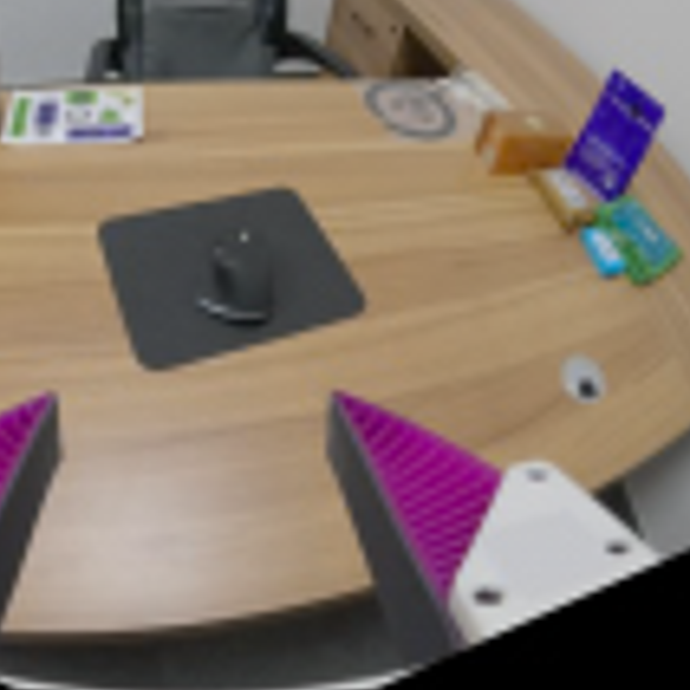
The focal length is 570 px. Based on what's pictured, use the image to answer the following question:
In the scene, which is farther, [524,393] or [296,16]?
[296,16]

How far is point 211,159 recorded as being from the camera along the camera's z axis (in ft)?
2.30

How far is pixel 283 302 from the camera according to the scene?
602 mm

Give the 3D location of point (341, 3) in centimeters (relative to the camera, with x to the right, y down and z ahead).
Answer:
(3.3, -98.7, 146.9)

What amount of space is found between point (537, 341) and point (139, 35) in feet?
3.13

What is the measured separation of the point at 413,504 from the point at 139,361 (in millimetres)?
446

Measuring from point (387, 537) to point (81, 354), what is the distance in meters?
0.46

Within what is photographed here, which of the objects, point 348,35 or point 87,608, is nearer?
point 87,608

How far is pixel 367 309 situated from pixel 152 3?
2.740 feet

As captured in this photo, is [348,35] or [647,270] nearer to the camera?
[647,270]

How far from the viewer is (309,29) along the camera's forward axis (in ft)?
6.18

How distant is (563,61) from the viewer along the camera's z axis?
1218mm

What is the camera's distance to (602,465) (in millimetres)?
594

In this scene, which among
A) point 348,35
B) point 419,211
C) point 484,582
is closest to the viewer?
point 484,582

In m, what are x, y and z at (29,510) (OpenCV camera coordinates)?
(-0.072, 0.045, 0.120)

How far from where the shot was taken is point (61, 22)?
1.51 meters

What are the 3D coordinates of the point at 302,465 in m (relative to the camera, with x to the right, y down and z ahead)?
(-0.033, 0.110, 0.512)

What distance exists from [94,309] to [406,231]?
0.40 m

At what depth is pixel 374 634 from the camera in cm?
111.7

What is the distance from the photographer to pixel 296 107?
817 millimetres

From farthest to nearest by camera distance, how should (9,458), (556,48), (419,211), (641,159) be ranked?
(556,48) → (641,159) → (419,211) → (9,458)

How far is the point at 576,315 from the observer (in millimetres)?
717

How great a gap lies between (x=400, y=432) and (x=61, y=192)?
1.984 ft
